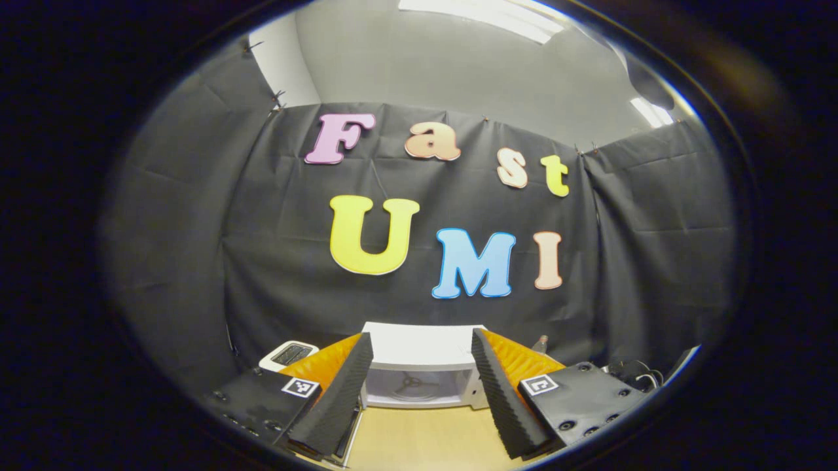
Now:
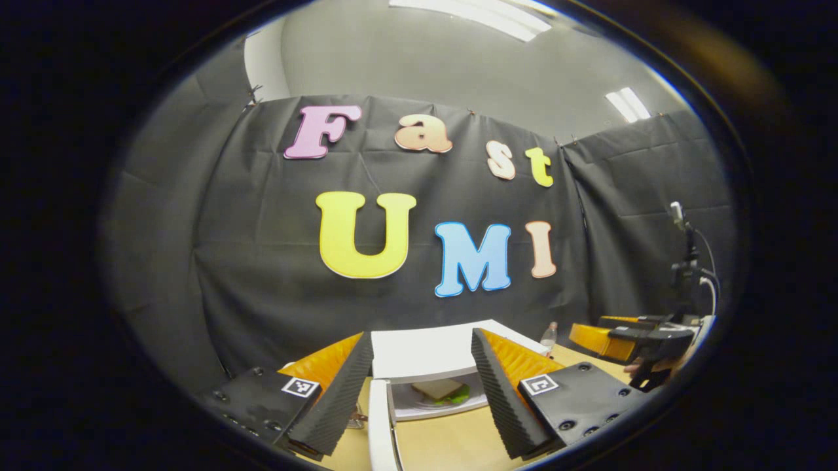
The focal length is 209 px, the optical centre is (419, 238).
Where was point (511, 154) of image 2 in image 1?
[525, 161]
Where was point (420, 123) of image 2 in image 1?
[430, 131]
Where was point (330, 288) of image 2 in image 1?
[336, 280]
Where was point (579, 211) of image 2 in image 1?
[595, 223]
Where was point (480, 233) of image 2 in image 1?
[482, 240]
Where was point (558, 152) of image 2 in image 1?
[577, 160]
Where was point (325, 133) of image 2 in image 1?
[341, 140]
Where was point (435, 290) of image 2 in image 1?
[432, 291]
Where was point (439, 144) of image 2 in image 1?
[447, 152]
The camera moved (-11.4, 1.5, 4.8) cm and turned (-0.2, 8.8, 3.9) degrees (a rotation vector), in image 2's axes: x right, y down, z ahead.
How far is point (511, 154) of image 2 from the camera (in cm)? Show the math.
Same point in image 1: (525, 161)
Lens distortion: too large to triangulate
Depth ~ 95.2 cm
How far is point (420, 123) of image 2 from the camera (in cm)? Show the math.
Same point in image 1: (430, 131)
Lens distortion: too large to triangulate
Depth ~ 82.1 cm
